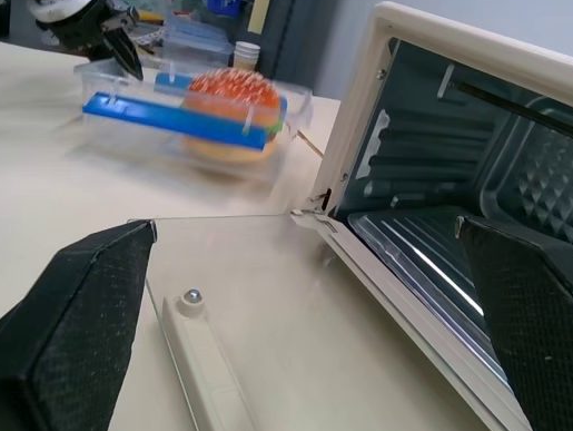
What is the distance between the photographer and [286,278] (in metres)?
0.325

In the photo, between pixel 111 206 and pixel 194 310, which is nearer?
pixel 194 310

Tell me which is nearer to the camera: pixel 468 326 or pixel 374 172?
pixel 468 326

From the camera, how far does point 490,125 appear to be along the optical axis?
1.252 ft

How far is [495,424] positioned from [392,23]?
22.8cm

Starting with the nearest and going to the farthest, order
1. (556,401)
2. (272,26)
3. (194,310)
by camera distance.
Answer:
(556,401) < (194,310) < (272,26)

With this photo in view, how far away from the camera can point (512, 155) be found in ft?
1.297

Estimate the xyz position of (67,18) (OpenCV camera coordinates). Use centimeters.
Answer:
(-20.1, -18.1, 39.1)

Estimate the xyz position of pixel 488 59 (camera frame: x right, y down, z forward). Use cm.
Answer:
(10.3, -7.9, 21.7)

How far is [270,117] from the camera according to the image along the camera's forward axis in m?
0.388

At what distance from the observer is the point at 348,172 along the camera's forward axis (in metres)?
0.333

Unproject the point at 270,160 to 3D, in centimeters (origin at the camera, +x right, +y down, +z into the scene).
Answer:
(-1.6, -5.6, 44.4)

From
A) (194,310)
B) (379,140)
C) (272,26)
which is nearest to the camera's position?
(194,310)

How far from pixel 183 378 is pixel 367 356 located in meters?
0.115

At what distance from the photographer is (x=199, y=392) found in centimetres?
20.6

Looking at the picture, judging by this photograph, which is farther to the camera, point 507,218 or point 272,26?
point 272,26

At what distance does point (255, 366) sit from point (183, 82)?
316mm

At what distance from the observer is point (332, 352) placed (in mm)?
271

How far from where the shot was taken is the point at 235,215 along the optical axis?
1.269ft

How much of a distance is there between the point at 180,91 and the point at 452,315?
27.7 cm

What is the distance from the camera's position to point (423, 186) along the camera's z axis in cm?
38.1

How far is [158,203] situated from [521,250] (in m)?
0.329

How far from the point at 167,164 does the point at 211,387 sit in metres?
0.264
